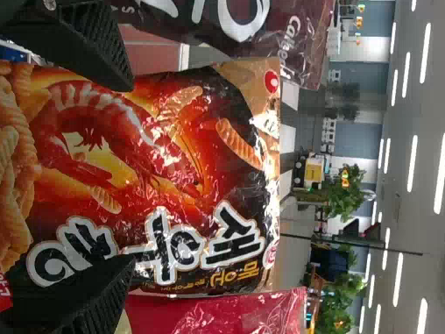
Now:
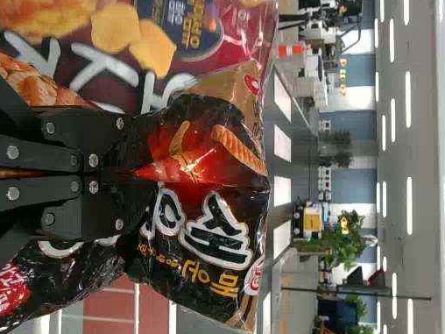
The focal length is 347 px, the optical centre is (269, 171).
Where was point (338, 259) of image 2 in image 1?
[336, 210]
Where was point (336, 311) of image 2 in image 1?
[328, 259]
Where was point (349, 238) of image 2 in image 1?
[349, 190]
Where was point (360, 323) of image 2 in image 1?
[350, 272]
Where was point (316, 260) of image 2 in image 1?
[313, 210]
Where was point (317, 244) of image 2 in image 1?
[317, 194]
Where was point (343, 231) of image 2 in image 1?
[343, 184]
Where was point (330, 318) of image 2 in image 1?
[321, 265]
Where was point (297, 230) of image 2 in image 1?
[298, 180]
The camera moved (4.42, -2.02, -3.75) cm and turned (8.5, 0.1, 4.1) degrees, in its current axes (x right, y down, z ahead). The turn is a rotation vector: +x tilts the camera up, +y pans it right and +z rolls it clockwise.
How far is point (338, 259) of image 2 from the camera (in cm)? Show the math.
In image 1: (336, 210)
Lens distortion: small
Corrected for the turn = (336, 210) rotated by (-8.5, -0.1, -4.1) degrees = (342, 258)
Shift in x = 342 − 338 = 4 px, too small to triangulate
Depth ≈ 721.3 cm
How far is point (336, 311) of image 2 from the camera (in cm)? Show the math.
In image 1: (328, 259)
Lens distortion: small
Corrected for the turn = (328, 259) rotated by (-8.5, -0.1, -4.1) degrees = (339, 312)
Shift in x = 339 − 336 = 3 px, too small to triangulate
Depth ≈ 731.7 cm
